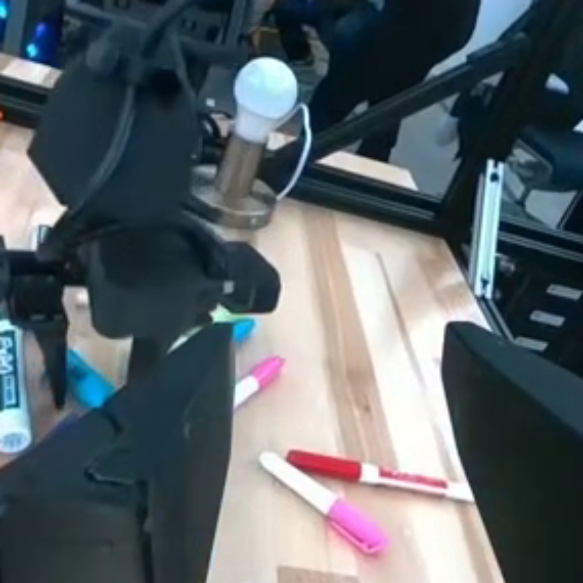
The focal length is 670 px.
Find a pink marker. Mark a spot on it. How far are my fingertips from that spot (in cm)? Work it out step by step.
Where the fingertips would meet: pixel (346, 357), depth ≈ 11.0 cm
Pink marker: pixel (350, 522), depth ≈ 37.7 cm
Forward = object depth - fingertip depth = 37.7 - 11.0 = 26.7 cm
Right of the fingertips ≈ 2.8 cm
Down from the fingertips ≈ 14.1 cm
Straight-line distance = √(forward² + right² + down²) = √(26.7² + 2.8² + 14.1²) = 30.3 cm
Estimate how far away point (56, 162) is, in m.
0.262
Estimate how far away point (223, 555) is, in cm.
34.5
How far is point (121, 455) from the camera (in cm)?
6.3
